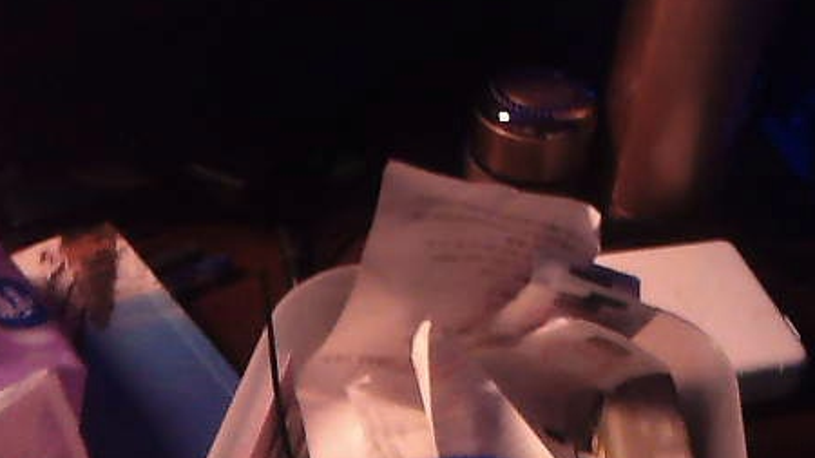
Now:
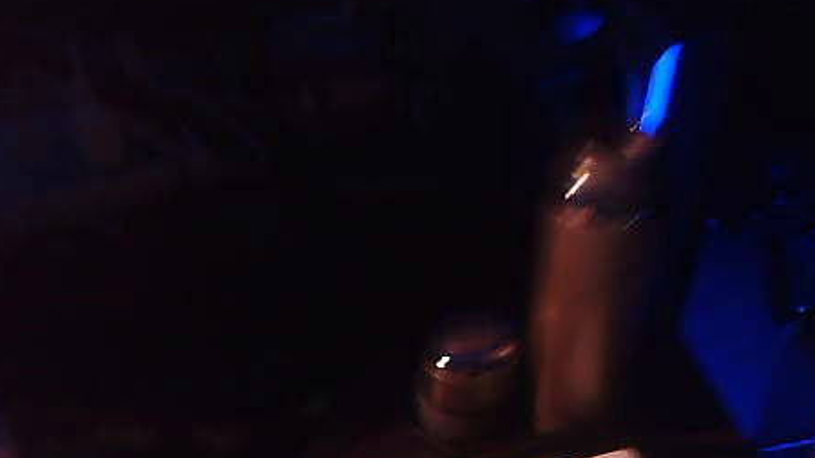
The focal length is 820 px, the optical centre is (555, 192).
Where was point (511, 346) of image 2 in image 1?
[588, 110]
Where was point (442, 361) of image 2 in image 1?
[501, 115]
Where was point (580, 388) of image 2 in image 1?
[668, 171]
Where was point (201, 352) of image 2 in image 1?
[206, 99]
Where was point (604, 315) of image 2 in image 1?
[719, 62]
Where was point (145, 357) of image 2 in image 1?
[138, 99]
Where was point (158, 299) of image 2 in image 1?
[157, 44]
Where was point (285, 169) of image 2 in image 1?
out of view
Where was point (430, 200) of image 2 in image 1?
out of view
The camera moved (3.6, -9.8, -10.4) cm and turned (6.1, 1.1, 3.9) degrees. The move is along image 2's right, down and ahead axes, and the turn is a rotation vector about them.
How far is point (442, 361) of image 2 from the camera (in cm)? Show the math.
Match in image 1: (501, 115)
Lens distortion: small
Without the rotation = (501, 115) rotated by (-6.1, -1.1, -3.9) degrees = (483, 207)
Disparity in y = 207 − 361 = -154 px
Pixels from centre = 207 − 192 = 15 px
Depth = (focal length × move down − pixels from centre × move ahead) / disparity = (820 × (-9.8) − 15 × (-10.4)) / (-154) = (-8036 − (-156)) / (-154) = -7880 / (-154) = 51.2 cm
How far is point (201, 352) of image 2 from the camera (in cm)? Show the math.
Match in image 1: (206, 99)
Lens distortion: small
Without the rotation = (206, 99) rotated by (-6.1, -1.1, -3.9) degrees = (186, 211)
Disparity in y = 211 − 352 = -141 px
Pixels from centre = 211 − 192 = 19 px
Depth = (focal length × move down − pixels from centre × move ahead) / disparity = (820 × (-9.8) − 19 × (-10.4)) / (-141) = (-8036 − (-197.6)) / (-141) = -7838.4 / (-141) = 55.6 cm
